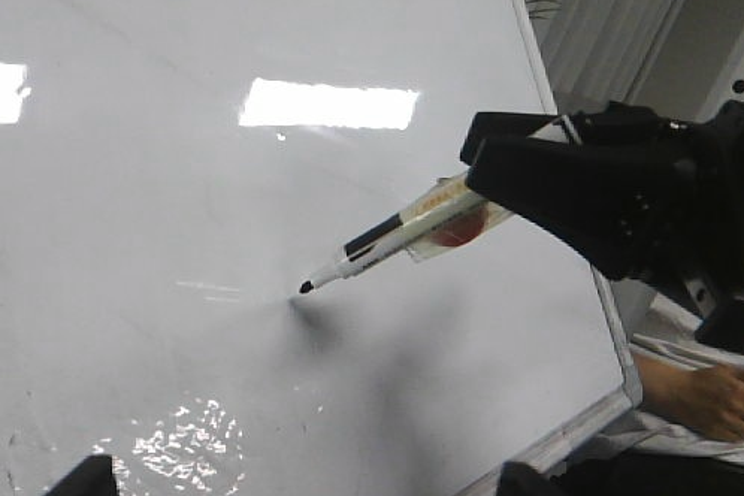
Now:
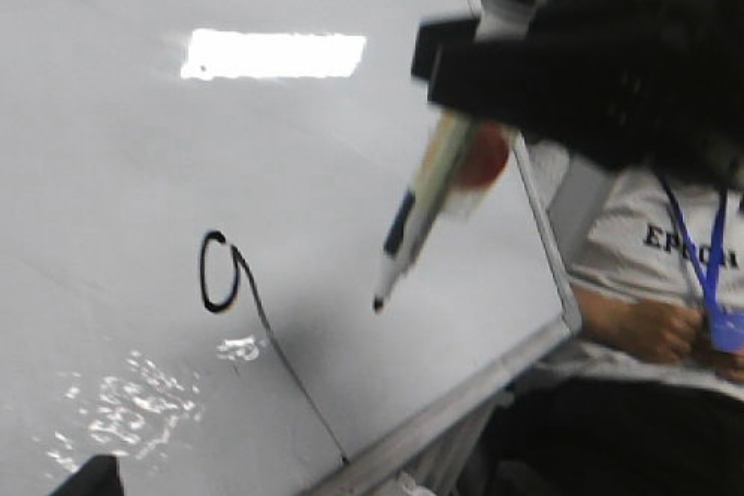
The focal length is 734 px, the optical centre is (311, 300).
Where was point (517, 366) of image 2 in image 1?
[578, 437]
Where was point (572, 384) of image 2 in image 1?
[628, 457]
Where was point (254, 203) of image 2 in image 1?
[326, 266]
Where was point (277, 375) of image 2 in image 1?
[342, 435]
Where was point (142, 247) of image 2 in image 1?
[223, 304]
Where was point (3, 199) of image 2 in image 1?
[103, 256]
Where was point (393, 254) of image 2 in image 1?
moved
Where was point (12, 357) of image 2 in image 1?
[103, 405]
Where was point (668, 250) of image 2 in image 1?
hidden
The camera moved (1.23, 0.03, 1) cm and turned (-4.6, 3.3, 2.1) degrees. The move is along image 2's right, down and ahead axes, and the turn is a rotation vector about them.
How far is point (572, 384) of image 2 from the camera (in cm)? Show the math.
Same point in image 1: (628, 457)
Lens distortion: small
Corrected for the turn = (628, 457) rotated by (4.6, -3.3, -2.1) degrees = (580, 383)
Parallax in x = 580 - 572 = 8 px, too small to triangulate
Depth by eye ≈ 99.7 cm
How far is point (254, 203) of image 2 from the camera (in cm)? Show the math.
Same point in image 1: (326, 266)
Lens distortion: small
Corrected for the turn = (326, 266) rotated by (4.6, -3.3, -2.1) degrees = (281, 207)
Parallax in x = 281 - 254 = 27 px
Pixels from centre = 281 - 311 = -30 px
Depth = (focal length * move right - pixels from centre * move ahead) / parallax = (734 * 1.23 - (-30) * 1) / 27 = (902.82 - (-30)) / 27 = 932.82 / 27 = 34.5 cm
